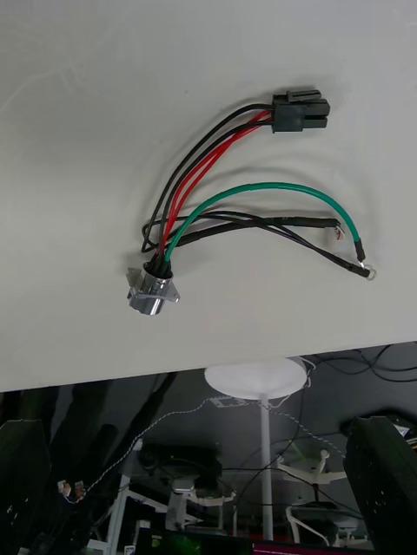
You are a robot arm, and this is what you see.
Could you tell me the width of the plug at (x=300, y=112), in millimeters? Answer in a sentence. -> The plug at (x=300, y=112) measures 16 mm across.
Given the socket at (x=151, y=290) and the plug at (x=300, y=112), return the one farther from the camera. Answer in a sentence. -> Ranking the socket at (x=151, y=290) and the plug at (x=300, y=112) by depth, the farther comes out as the socket.
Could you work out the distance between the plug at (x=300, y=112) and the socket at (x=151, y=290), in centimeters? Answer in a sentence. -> The plug at (x=300, y=112) and the socket at (x=151, y=290) sit about 14 cm from each other.
